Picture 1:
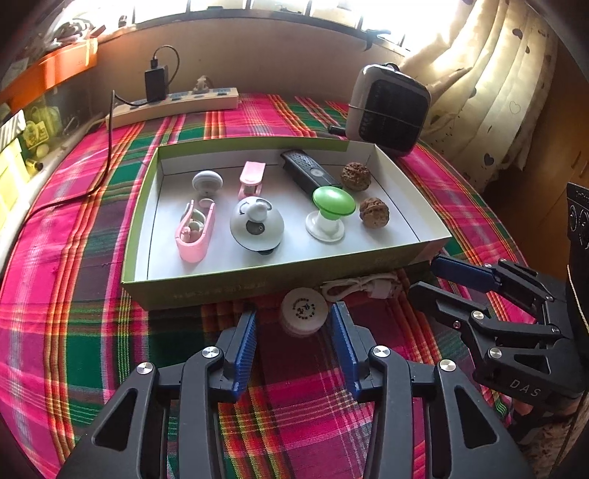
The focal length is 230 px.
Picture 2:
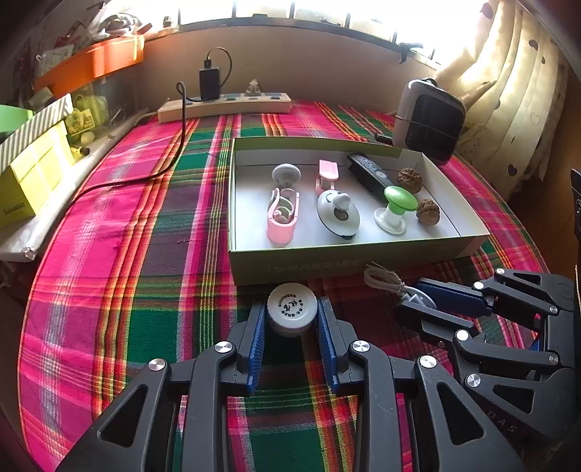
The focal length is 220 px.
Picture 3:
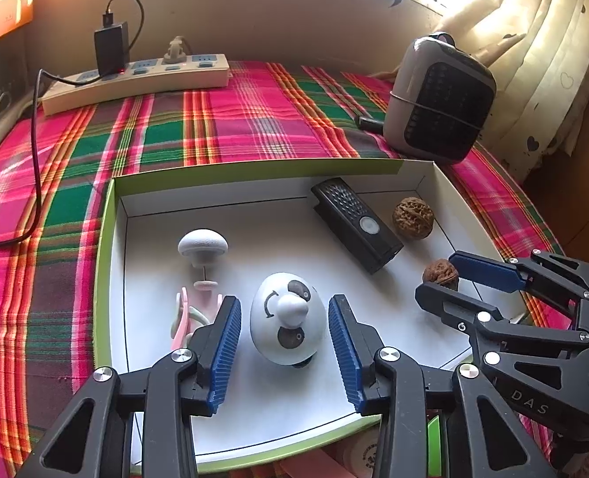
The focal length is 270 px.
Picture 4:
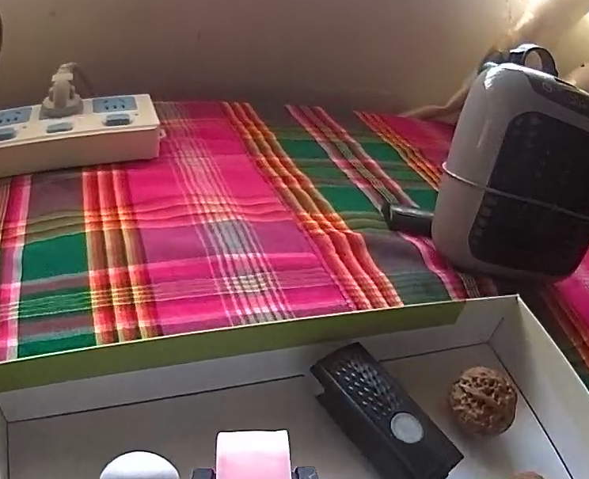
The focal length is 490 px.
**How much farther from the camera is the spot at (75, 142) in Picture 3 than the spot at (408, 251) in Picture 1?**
0.037 m.

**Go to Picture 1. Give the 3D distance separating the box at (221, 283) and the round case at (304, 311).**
0.047 m.

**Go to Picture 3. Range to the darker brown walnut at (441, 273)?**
0.150 m.

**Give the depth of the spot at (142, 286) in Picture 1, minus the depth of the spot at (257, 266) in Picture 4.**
-0.162 m.

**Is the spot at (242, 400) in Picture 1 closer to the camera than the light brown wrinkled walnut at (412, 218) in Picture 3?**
Yes.

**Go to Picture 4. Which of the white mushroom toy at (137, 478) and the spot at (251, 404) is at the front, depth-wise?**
The white mushroom toy at (137, 478).

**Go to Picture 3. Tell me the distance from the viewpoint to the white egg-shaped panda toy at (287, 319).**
0.114 m.

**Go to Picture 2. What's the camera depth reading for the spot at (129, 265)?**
0.140 m.

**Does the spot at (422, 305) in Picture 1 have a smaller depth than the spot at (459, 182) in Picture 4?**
Yes.

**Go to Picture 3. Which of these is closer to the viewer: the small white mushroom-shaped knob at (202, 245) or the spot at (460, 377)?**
The spot at (460, 377).

